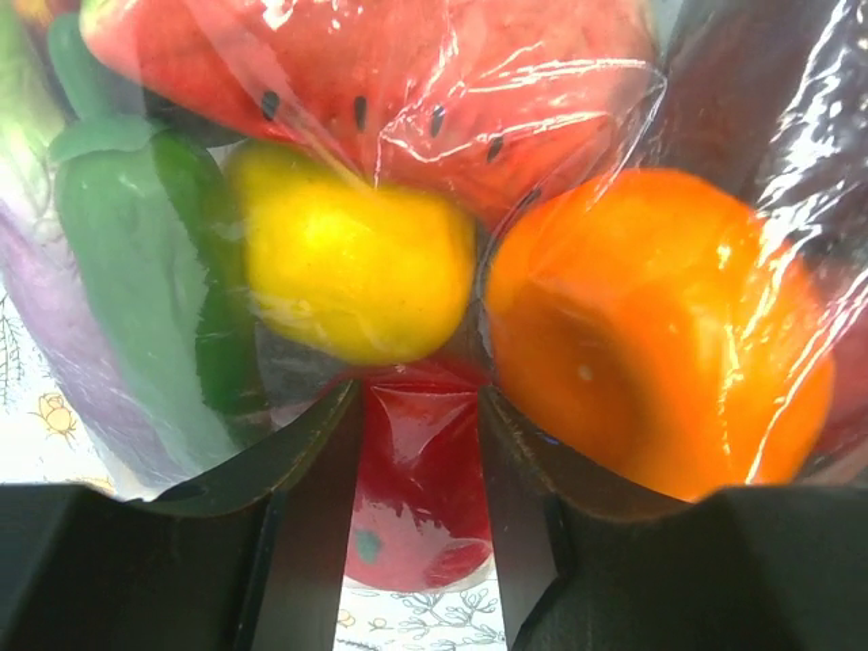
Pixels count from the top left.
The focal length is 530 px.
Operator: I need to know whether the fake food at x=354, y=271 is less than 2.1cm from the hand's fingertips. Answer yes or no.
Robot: no
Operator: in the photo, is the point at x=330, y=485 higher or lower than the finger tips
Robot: lower
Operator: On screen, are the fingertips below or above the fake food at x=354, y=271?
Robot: below
